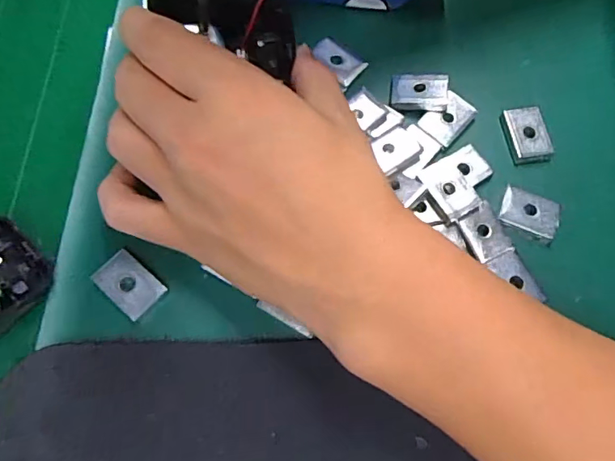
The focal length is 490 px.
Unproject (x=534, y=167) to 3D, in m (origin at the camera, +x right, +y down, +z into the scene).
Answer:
(0.115, -0.032, 0.250)

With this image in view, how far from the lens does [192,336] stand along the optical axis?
0.695ft

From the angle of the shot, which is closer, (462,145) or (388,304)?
(388,304)

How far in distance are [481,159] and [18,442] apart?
23.4 cm

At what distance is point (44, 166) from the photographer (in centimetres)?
25.6

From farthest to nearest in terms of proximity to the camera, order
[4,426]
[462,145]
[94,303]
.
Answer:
[462,145] → [94,303] → [4,426]

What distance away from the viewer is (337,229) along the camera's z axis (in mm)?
167

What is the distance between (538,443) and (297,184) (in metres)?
0.111

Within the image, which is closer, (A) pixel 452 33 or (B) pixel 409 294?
(B) pixel 409 294

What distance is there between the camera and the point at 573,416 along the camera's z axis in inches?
5.81

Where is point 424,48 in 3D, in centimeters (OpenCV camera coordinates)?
(6.4, -9.9, 26.9)

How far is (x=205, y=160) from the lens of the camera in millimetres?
169

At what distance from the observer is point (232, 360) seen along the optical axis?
20.6 centimetres

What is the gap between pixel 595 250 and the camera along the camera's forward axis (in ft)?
0.768

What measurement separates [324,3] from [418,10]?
0.174 feet

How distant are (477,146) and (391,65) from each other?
0.063 metres

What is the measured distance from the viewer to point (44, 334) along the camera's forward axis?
20.5 cm

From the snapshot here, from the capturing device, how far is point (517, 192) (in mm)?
240

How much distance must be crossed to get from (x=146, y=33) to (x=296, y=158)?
0.077m

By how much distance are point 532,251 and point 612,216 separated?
43 mm

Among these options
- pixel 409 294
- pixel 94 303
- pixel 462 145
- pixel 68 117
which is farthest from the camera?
pixel 68 117

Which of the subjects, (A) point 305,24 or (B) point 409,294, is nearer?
(B) point 409,294

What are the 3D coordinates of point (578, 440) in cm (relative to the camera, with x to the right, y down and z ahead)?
(8.1, 6.3, 14.7)
